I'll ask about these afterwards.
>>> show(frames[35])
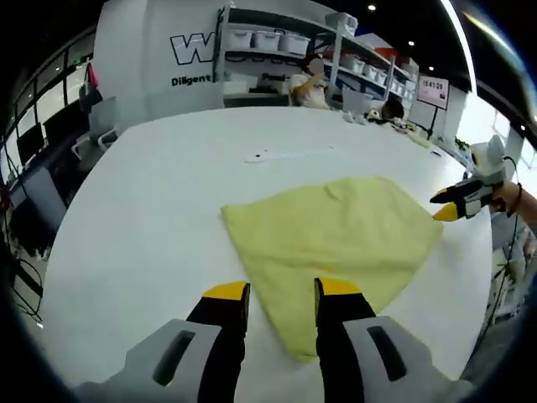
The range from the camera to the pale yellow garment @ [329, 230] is 9.0 in.
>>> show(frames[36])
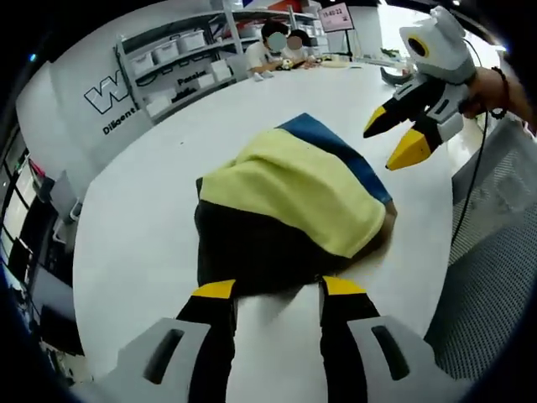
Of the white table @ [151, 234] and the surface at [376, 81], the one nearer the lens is the white table @ [151, 234].
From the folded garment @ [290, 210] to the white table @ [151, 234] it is 8.9 in.
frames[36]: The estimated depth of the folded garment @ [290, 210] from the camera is 5.2 in.
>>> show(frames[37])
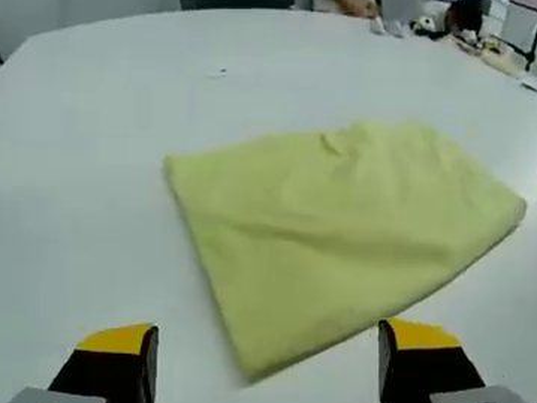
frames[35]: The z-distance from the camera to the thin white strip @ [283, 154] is 16.0 in.
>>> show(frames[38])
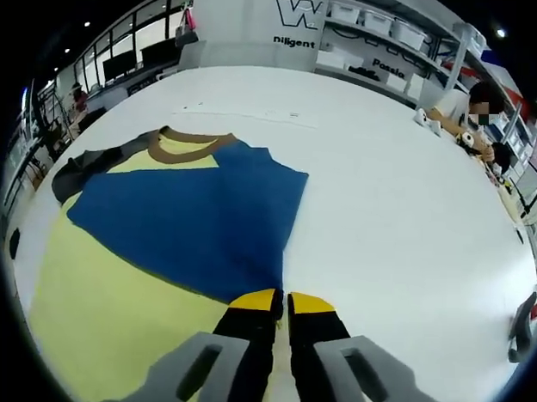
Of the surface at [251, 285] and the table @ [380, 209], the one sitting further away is the table @ [380, 209].
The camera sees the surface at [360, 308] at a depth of 4.3 in.
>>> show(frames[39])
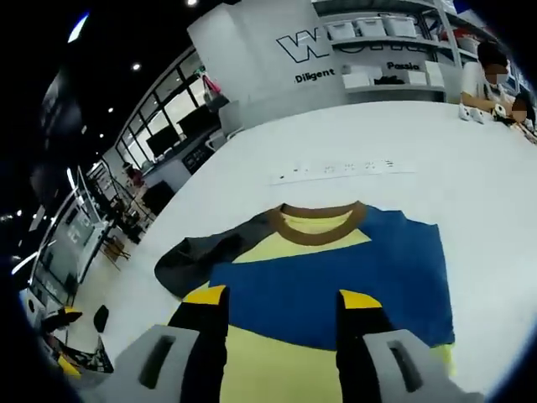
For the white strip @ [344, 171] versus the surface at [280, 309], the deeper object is the white strip @ [344, 171].
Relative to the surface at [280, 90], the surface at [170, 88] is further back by 22.2 in.
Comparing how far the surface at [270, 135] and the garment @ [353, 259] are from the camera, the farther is the surface at [270, 135].
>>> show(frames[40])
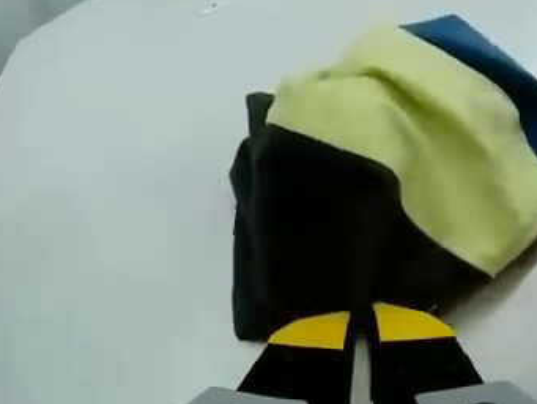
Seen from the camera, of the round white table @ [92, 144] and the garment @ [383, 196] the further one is the round white table.
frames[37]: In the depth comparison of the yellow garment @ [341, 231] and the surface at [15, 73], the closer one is the yellow garment @ [341, 231].
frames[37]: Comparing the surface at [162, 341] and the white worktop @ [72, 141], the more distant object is the white worktop @ [72, 141].
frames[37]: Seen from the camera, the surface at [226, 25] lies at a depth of 29.3 in.
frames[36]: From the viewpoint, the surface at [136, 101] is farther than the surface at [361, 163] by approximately 54.4 in.
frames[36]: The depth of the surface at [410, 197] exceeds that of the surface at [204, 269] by 1.5 in.
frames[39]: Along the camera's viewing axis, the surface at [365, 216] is 8.7 in out.
